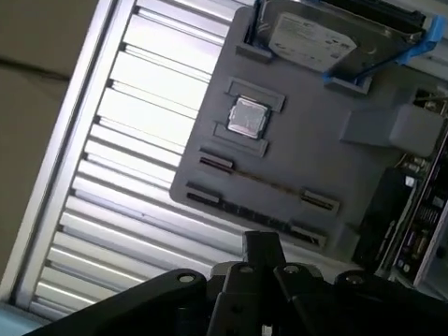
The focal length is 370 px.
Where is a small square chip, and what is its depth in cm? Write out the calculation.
Location: (247, 120)
Opposite edges: (230, 111), (266, 123)
Size in the image = sqrt((266 - 230)^2 + (123 - 111)^2) = 38 px
True size ≈ 3.6 cm
Distance from the camera = focal length * true size / size in the image = 370 * 3.6 / 38 = 35.1 cm
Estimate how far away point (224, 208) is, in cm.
36.3
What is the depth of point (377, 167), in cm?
37.0
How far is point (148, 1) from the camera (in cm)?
37.0
